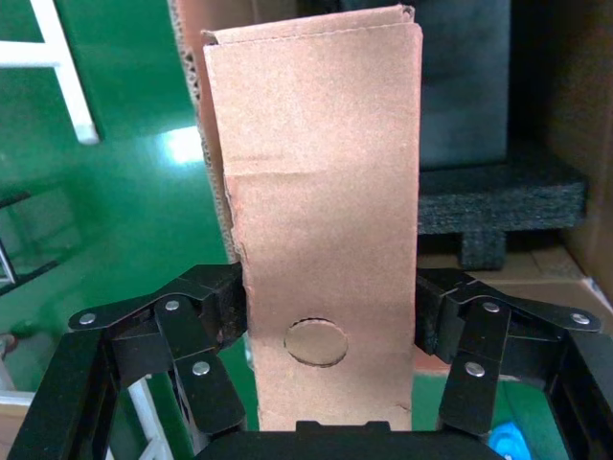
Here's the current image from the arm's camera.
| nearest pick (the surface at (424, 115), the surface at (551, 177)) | the surface at (551, 177) |
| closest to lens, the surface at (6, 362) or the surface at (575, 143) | the surface at (575, 143) |
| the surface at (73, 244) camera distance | 59.8 in |
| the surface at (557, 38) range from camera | 17.3 in |
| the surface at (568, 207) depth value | 15.0 in |
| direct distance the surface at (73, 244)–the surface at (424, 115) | 57.5 in |
